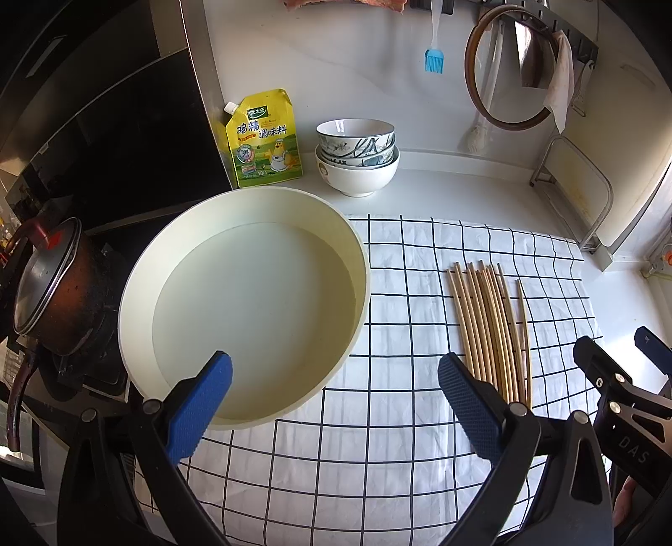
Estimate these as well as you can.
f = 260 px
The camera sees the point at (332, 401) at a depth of 245 millimeters.
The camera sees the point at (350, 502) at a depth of 183 millimeters.
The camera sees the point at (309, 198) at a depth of 298 millimeters.
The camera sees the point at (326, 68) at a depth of 309 millimeters.
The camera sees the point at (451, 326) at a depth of 285 millimeters.
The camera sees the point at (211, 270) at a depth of 310 millimeters.
